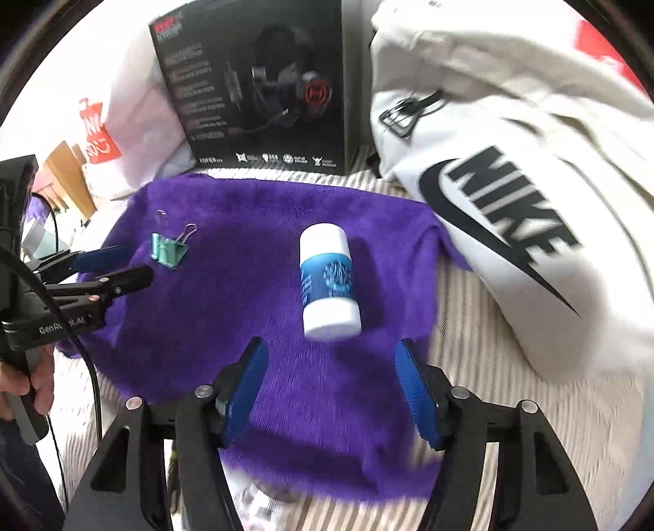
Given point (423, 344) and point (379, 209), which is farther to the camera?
point (379, 209)

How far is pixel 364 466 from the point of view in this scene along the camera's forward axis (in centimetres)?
12.1

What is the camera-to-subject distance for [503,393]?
0.460ft

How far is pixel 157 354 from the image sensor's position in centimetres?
16.2

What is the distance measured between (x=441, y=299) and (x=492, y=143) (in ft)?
0.394

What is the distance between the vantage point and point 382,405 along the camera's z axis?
14.2 cm

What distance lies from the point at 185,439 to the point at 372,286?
156 mm

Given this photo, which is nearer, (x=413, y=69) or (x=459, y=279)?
(x=413, y=69)

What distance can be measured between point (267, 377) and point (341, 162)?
0.699ft

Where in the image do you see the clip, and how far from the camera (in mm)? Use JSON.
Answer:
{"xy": [168, 249], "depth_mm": 197}

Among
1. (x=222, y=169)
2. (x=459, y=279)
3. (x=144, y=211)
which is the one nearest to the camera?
(x=459, y=279)

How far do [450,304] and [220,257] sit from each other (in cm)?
19.5

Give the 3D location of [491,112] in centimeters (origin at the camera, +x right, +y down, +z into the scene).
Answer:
(10.7, -11.1, 11.7)

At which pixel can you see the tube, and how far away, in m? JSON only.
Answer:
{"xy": [329, 283], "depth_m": 0.150}

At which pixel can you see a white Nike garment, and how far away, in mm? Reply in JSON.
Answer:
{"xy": [511, 204], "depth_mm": 115}

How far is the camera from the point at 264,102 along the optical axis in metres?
0.195

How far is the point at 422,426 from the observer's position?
0.073 m

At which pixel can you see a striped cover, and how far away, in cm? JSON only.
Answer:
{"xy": [511, 388], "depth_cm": 14.1}

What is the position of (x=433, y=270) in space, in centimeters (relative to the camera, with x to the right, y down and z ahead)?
(6.7, -0.5, 15.6)

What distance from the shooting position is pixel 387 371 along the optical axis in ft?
0.505

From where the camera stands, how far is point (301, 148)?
23.7cm
